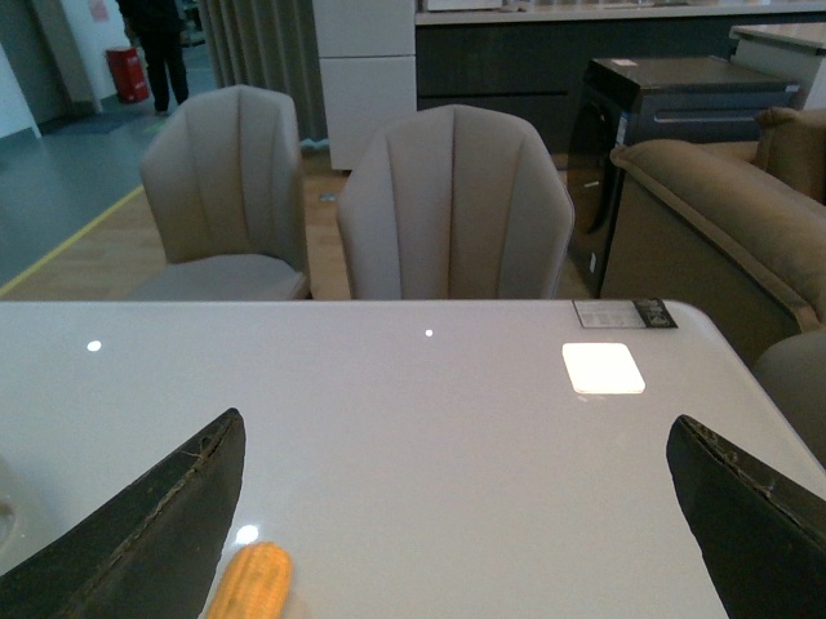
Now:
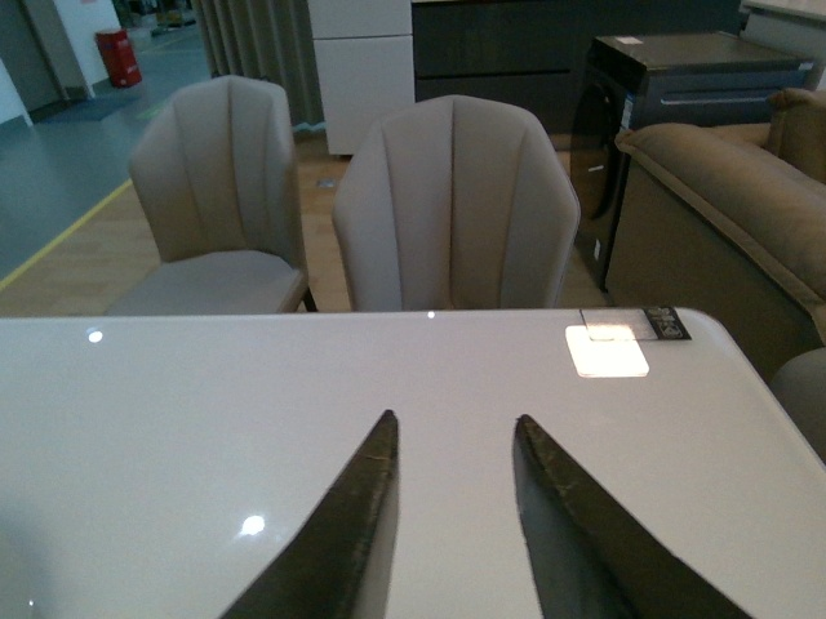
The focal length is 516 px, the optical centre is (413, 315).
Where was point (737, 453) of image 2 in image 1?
[720, 430]
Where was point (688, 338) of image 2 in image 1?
[675, 327]
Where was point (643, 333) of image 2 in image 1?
[632, 320]
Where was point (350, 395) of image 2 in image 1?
[353, 376]
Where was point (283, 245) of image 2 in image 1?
[287, 249]
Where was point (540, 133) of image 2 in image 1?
[536, 141]
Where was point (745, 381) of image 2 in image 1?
[729, 367]
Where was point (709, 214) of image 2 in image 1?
[699, 224]
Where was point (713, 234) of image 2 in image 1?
[703, 243]
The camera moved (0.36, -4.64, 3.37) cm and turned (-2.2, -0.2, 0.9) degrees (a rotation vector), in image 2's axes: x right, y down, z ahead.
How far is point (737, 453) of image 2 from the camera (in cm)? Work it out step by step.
Match in image 1: (720, 430)
Lens distortion: small
Corrected for the turn = (720, 430) rotated by (2.2, 0.2, -0.9) degrees = (722, 405)
Parallax in y = 405 - 453 = -48 px
Pixels from centre = 405 - 315 = 90 px
Depth = (focal length * move down - pixels from centre * move ahead) / parallax = (516 * (-4.64) - 90 * 3.37) / (-48) = (-2394.24 - 303.3) / (-48) = -2697.54 / (-48) = 56.2 cm
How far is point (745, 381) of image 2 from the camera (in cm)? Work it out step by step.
Match in image 1: (729, 367)
Lens distortion: small
Corrected for the turn = (729, 367) rotated by (2.2, 0.2, -0.9) degrees = (731, 342)
Parallax in y = 342 - 381 = -39 px
Pixels from centre = 342 - 315 = 27 px
Depth = (focal length * move down - pixels from centre * move ahead) / parallax = (516 * (-4.64) - 27 * 3.37) / (-39) = (-2394.24 - 90.99) / (-39) = -2485.23 / (-39) = 63.7 cm
